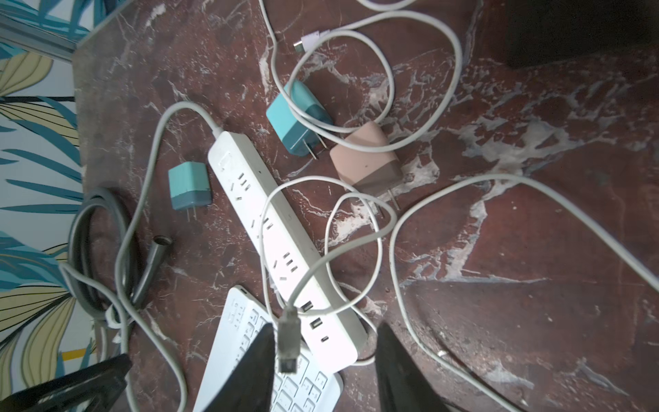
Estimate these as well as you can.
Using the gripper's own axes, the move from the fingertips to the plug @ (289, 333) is 12 mm left, 17 mm up and 12 mm back.
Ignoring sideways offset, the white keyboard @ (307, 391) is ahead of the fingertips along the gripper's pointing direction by 62 mm.
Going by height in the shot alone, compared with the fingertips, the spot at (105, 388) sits lower.
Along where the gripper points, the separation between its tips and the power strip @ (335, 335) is 57 mm.
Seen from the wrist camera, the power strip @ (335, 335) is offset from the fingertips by 8 mm right.
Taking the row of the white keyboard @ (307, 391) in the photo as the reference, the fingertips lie above it.
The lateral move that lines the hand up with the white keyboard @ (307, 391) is 16 mm left.
